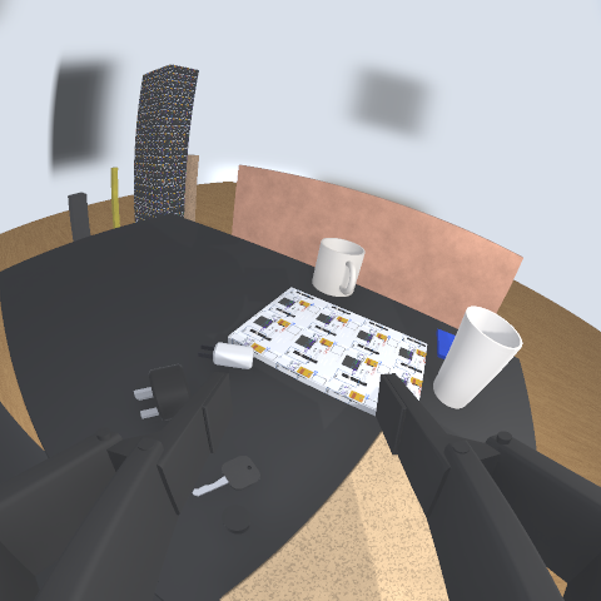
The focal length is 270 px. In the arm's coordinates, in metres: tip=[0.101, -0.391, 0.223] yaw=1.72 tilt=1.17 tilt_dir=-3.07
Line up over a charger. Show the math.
Charger: pixel (229, 354)
Where the gripper would land if lowered vertically: (273, 490)
Offset right in the image: about -0.062 m
Offset up in the image: about 0.134 m
Image right, in the arm's axes = (cos(yaw), sin(yaw)) = (cos(1.72), sin(1.72)) = (-0.149, 0.989)
Image up, in the arm's axes = (-sin(yaw), cos(yaw)) = (-0.989, -0.149)
Move = offset right * image right + offset up * image up = -0.062 * (-0.149, 0.989) + 0.134 * (-0.989, -0.149) = (-0.123, -0.081) m
Goal = tip + move = (0.101, -0.391) + (-0.123, -0.081) = (-0.022, -0.472) m
Length of the move = sqrt((-0.123)^2 + (-0.081)^2) = 0.147 m
Lined up before moving (within 0.02 m)? 0.147 >= 0.02, so no
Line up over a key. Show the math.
Key: pixel (234, 476)
Where the gripper would land if lowered vertically: (273, 490)
Offset right in the image: about -0.033 m
Offset up in the image: about 0.007 m
Image right, in the arm's axes = (cos(yaw), sin(yaw)) = (cos(1.72), sin(1.72)) = (-0.149, 0.989)
Image up, in the arm's axes = (-sin(yaw), cos(yaw)) = (-0.989, -0.149)
Move = offset right * image right + offset up * image up = -0.033 * (-0.149, 0.989) + 0.007 * (-0.989, -0.149) = (-0.002, -0.034) m
Goal = tip + move = (0.101, -0.391) + (-0.002, -0.034) = (0.099, -0.425) m
Length of the move = sqrt((-0.002)^2 + (-0.034)^2) = 0.034 m
Lined up before moving (within 0.02 m)? 0.034 >= 0.02, so no
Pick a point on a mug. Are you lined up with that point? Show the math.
Mug: pixel (337, 267)
Where the gripper would land if lowered vertically: (273, 490)
Offset right in the image: about 0.068 m
Offset up in the image: about 0.333 m
Image right, in the arm's axes = (cos(yaw), sin(yaw)) = (cos(1.72), sin(1.72)) = (-0.149, 0.989)
Image up, in the arm's axes = (-sin(yaw), cos(yaw)) = (-0.989, -0.149)
Move = offset right * image right + offset up * image up = 0.068 * (-0.149, 0.989) + 0.333 * (-0.989, -0.149) = (-0.339, 0.018) m
Goal = tip + move = (0.101, -0.391) + (-0.339, 0.018) = (-0.238, -0.373) m
Length of the move = sqrt((-0.339)^2 + 0.018^2) = 0.339 m
Lined up (within 0.02 m)? 0.339 >= 0.02, so no
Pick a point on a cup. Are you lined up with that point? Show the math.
Cup: pixel (475, 356)
Where the gripper would land if lowered vertically: (273, 490)
Offset right in the image: about 0.194 m
Offset up in the image: about 0.105 m
Image right, in the arm's axes = (cos(yaw), sin(yaw)) = (cos(1.72), sin(1.72)) = (-0.149, 0.989)
Image up, in the arm's axes = (-sin(yaw), cos(yaw)) = (-0.989, -0.149)
Move = offset right * image right + offset up * image up = 0.194 * (-0.149, 0.989) + 0.105 * (-0.989, -0.149) = (-0.133, 0.176) m
Goal = tip + move = (0.101, -0.391) + (-0.133, 0.176) = (-0.032, -0.215) m
Length of the move = sqrt((-0.133)^2 + 0.176^2) = 0.221 m
Lined up (within 0.02 m)? 0.221 >= 0.02, so no
